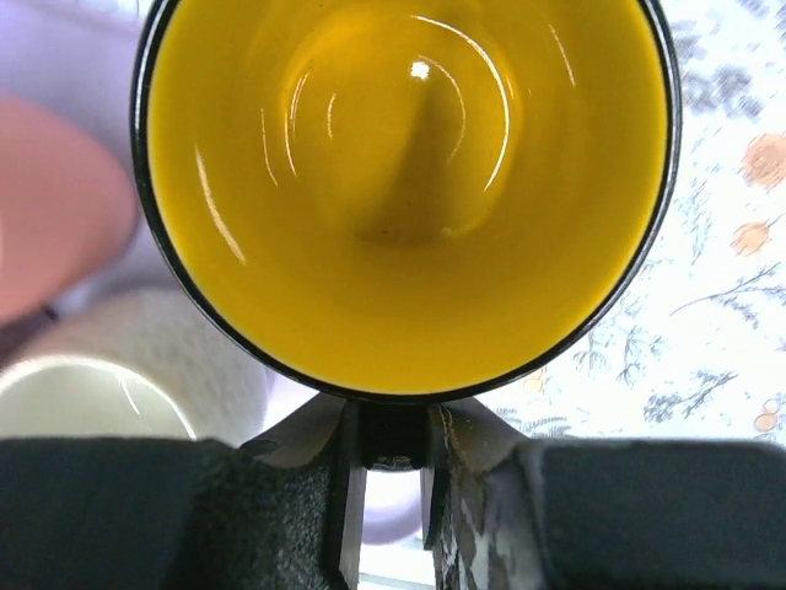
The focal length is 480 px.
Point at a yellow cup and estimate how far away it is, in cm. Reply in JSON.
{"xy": [405, 196], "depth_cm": 14.6}
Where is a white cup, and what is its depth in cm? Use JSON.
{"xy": [132, 368], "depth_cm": 15.3}
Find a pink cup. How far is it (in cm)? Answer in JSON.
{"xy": [66, 193], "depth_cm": 15.8}
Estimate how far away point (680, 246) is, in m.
0.24
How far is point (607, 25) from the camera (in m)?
0.09
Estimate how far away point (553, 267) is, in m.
0.10
